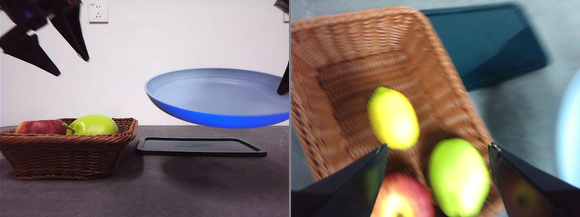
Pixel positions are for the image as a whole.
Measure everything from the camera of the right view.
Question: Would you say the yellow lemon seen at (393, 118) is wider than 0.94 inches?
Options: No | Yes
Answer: Yes

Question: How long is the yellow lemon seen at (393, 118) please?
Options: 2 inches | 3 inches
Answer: 3 inches

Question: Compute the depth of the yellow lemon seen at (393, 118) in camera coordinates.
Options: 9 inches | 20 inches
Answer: 9 inches

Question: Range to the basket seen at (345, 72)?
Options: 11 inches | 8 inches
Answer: 11 inches

